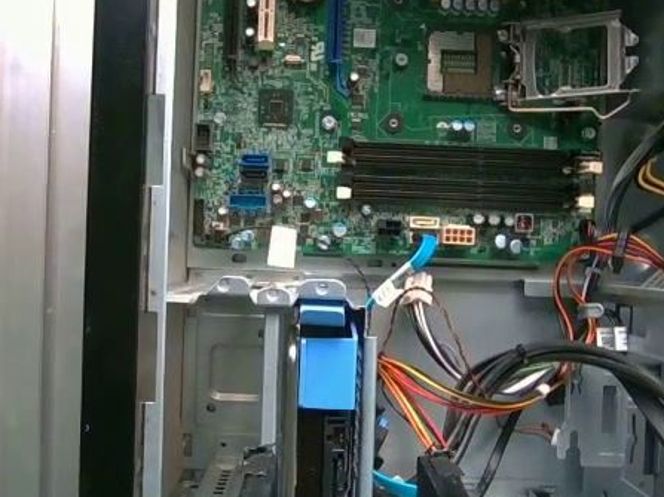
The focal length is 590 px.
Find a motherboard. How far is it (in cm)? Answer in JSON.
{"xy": [416, 63], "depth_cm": 35.6}
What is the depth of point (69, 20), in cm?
37.3
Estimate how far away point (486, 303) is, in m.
0.371
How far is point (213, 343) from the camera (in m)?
0.374
